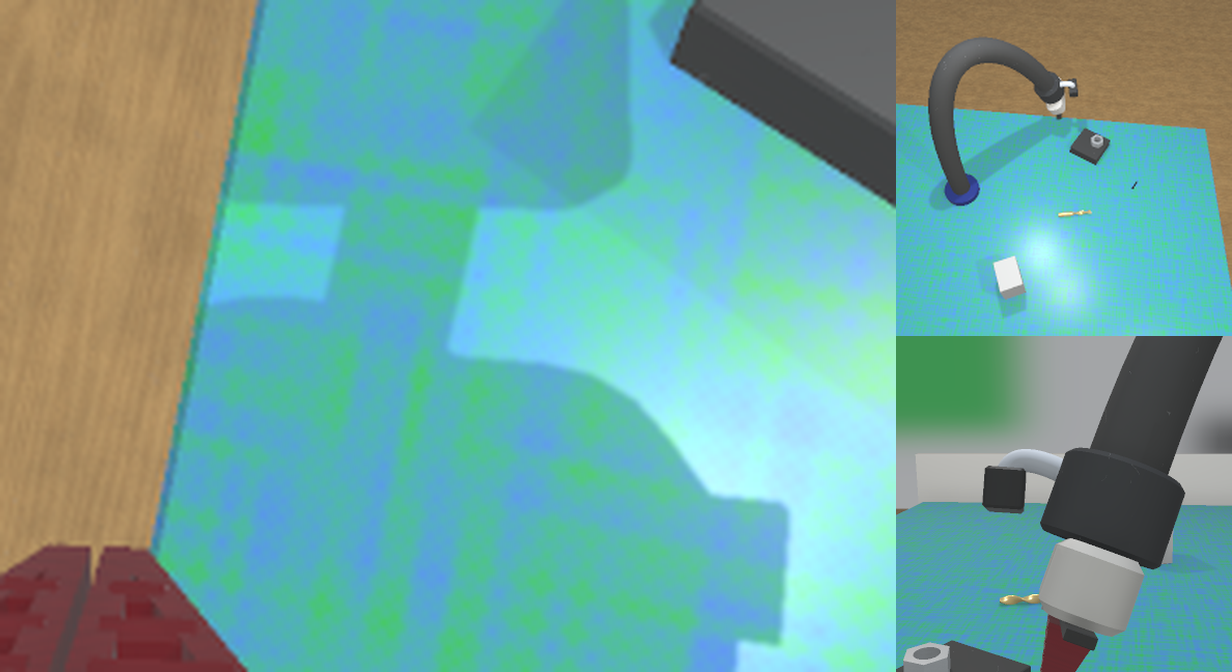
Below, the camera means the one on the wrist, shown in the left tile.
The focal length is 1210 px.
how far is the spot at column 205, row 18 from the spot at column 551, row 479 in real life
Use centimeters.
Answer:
95 centimeters
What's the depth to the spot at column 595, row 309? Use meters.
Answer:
0.16 meters
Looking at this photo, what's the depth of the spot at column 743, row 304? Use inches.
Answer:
6 inches
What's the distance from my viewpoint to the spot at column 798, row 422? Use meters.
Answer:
0.16 meters
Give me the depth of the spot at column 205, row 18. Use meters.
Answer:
1.03 meters
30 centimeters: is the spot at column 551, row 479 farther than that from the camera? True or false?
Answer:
False
